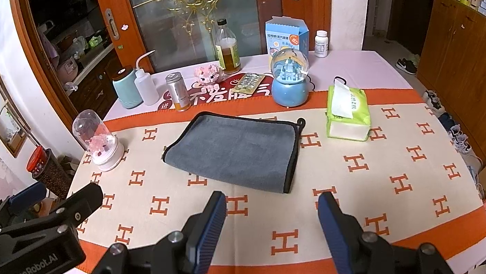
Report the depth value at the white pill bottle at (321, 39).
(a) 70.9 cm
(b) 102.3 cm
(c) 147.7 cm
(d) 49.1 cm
(a) 70.9 cm

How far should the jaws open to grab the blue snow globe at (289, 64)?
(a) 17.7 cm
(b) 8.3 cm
(b) 8.3 cm

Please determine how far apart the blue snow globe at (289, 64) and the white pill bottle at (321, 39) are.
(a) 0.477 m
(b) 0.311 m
(b) 0.311 m

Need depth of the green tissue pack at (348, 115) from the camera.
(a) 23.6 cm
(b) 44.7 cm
(b) 44.7 cm

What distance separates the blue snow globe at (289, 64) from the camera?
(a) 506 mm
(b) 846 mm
(a) 506 mm

